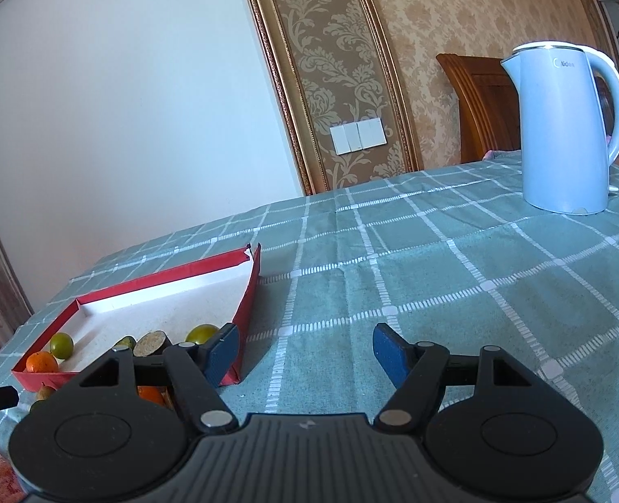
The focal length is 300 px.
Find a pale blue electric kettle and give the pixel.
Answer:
(566,127)

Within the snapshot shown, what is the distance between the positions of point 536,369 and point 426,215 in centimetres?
30.1

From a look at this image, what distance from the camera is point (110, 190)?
0.848 metres

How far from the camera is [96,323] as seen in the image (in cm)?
35.2

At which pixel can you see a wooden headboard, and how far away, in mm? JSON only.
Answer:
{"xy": [476, 103], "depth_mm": 883}

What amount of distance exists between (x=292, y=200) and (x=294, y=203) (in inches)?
1.19

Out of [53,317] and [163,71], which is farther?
[163,71]

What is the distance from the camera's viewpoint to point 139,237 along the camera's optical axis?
3.010 ft

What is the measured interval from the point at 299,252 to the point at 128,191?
767 mm

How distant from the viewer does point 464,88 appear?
876 millimetres

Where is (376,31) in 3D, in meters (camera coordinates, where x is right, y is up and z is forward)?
(0.225, 0.731, 0.805)

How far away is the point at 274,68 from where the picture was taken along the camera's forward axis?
2.533 ft

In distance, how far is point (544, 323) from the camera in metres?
0.169

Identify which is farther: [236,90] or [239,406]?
[236,90]

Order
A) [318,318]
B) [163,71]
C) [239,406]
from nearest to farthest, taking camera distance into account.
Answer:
[239,406] < [318,318] < [163,71]

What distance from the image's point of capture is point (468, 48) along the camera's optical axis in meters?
0.931

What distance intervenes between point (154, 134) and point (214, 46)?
13.67 inches

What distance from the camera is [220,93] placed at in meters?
0.846

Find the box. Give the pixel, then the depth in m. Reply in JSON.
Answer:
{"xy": [245, 307], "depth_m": 0.257}

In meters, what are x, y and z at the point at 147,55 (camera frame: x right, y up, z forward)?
(-0.531, 0.647, 0.745)
